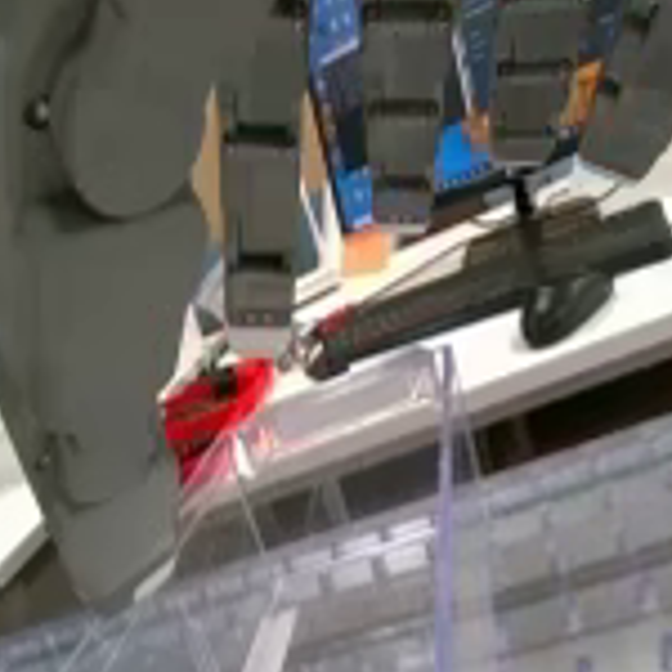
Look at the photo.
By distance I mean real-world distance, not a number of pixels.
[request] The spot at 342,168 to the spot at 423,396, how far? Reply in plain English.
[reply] Straight-line distance, the spot at 342,168 to the spot at 423,396: 76.0 cm.
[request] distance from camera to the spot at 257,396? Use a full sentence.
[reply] In camera coordinates, the spot at 257,396 has a depth of 78.9 cm.
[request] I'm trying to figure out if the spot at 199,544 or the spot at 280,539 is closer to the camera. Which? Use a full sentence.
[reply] Comparing the spot at 199,544 with the spot at 280,539, the nearer to the camera is the spot at 199,544.
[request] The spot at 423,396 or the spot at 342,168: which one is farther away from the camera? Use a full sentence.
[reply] Ranking the spot at 423,396 and the spot at 342,168 by depth, the farther comes out as the spot at 342,168.
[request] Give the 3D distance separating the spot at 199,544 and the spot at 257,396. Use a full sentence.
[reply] The actual distance between the spot at 199,544 and the spot at 257,396 is close to 55.2 cm.
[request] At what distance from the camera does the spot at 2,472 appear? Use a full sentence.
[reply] From where the picture was taken, the spot at 2,472 is about 101.9 cm away.
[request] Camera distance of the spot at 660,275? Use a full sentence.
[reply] The spot at 660,275 lies at roughly 59.7 cm from the camera.
